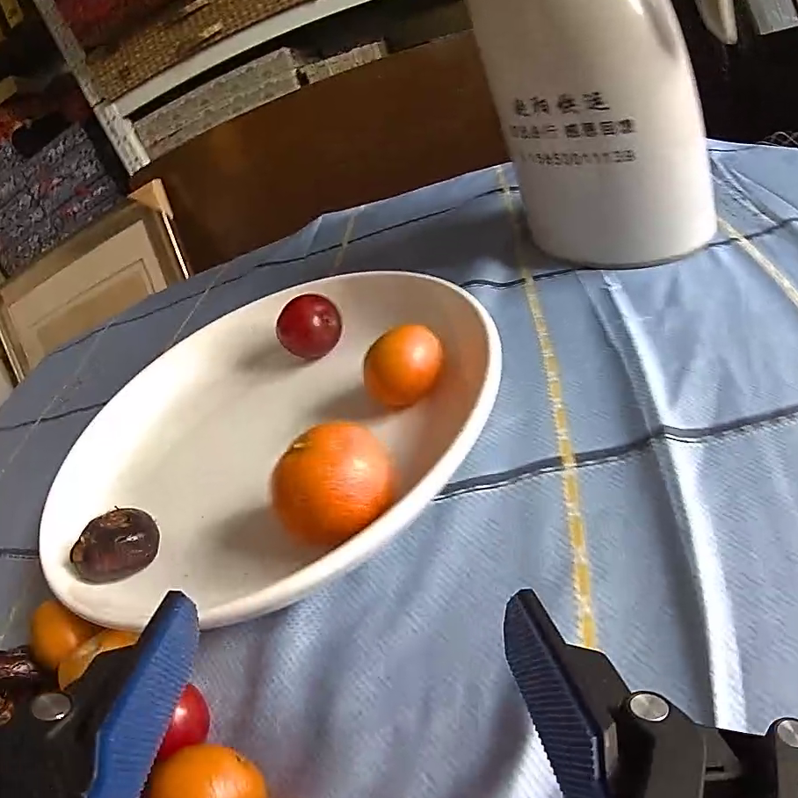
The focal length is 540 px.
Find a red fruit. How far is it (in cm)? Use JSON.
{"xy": [308, 326], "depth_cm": 31.1}
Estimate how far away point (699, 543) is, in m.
0.157
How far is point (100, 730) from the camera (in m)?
0.070
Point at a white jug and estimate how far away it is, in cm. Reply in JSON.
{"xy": [605, 108], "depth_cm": 22.8}
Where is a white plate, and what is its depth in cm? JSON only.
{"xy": [140, 495], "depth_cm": 29.9}
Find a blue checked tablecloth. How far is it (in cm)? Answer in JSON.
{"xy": [746, 530], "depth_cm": 15.1}
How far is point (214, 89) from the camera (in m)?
0.952
